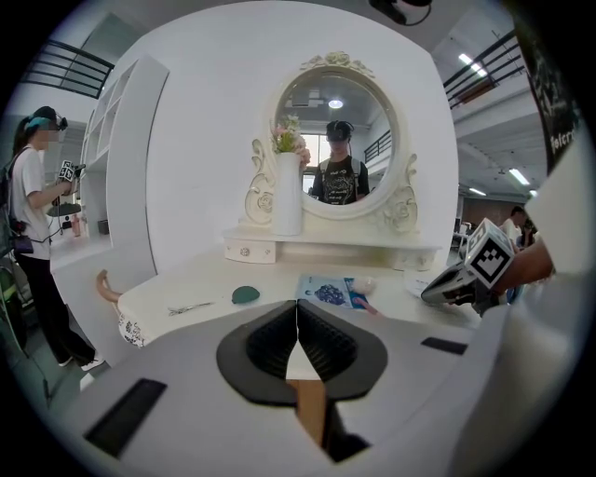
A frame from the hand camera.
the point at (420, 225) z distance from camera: 463 millimetres.
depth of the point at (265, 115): 416 millimetres.
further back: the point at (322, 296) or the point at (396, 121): The point at (396, 121).
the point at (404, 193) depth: 441 millimetres.
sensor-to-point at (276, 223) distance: 413 millimetres.
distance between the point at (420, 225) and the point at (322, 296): 519 millimetres.
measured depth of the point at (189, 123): 462 millimetres.
